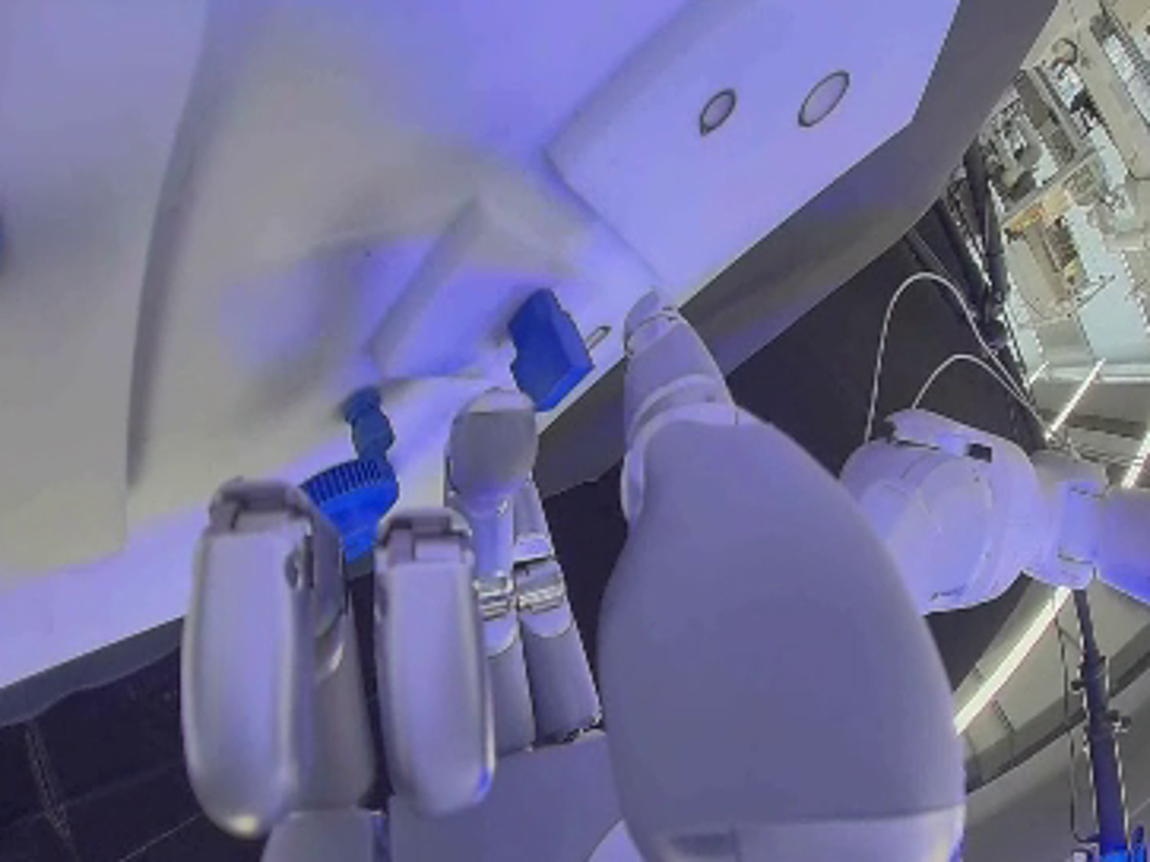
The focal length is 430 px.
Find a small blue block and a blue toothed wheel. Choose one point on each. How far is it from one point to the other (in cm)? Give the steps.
Small blue block: at (549, 340), depth: about 12.5 cm
Blue toothed wheel: at (350, 499), depth: about 15.1 cm
Gap across the image: about 9.4 cm
Depth gap = 15.1 - 12.5 = 2.6 cm
Distance = sqrt(gap across the image^2 + depth gap^2) = sqrt(9.4^2 + 2.6^2) = 9.8 cm
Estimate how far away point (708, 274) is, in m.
0.208
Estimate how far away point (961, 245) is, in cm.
51.5
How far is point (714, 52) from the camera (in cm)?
7.8
